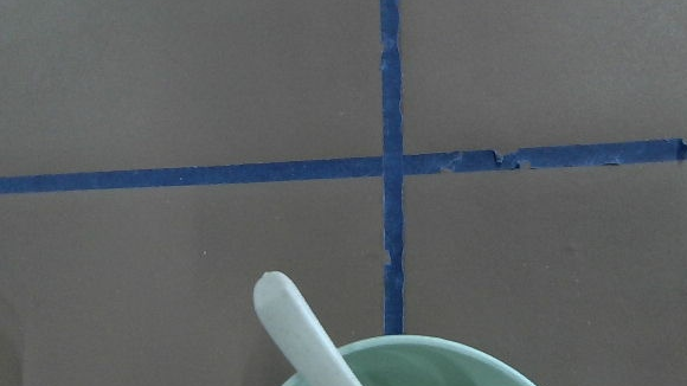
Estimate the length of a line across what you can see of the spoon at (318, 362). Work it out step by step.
True span ≈ 1.7 cm
Edge pixels: (301, 375), (337, 349)
Span in pixels = sqrt((337 - 301)^2 + (375 - 349)^2) = 44 px
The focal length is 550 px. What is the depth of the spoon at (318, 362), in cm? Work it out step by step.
Depth = focal length * true span / span in pixels = 550 * 1.7 / 44 = 21.2 cm
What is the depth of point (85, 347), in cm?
28.7
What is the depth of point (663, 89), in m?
0.241
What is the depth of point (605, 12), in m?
0.250
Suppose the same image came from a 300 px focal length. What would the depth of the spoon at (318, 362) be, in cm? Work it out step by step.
Depth = focal length * true span / span in pixels = 300 * 1.7 / 44 = 11.6 cm
